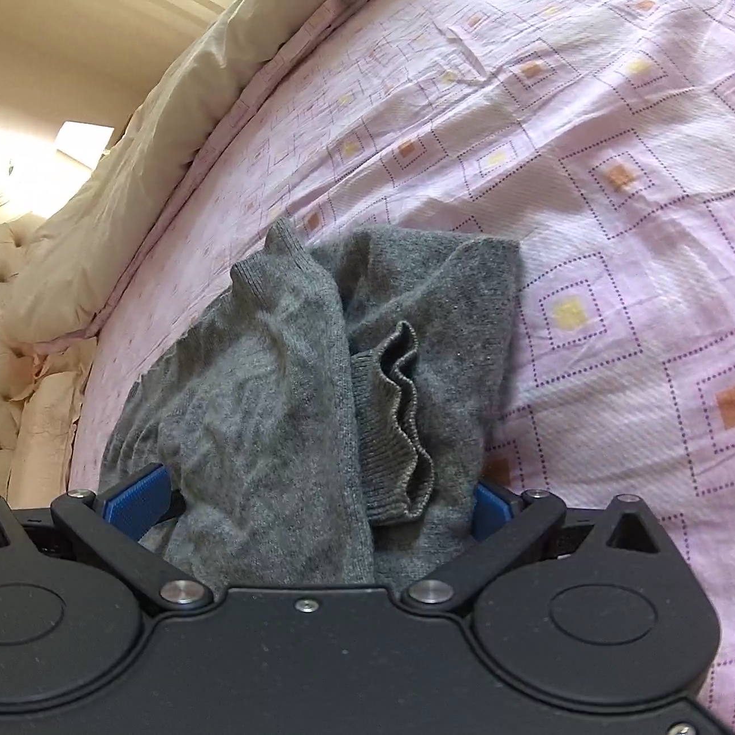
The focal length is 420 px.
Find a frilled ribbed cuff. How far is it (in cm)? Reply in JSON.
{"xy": [395, 419], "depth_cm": 14.0}
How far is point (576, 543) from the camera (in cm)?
7.4
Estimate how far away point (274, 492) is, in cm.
18.9
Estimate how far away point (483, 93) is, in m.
0.167
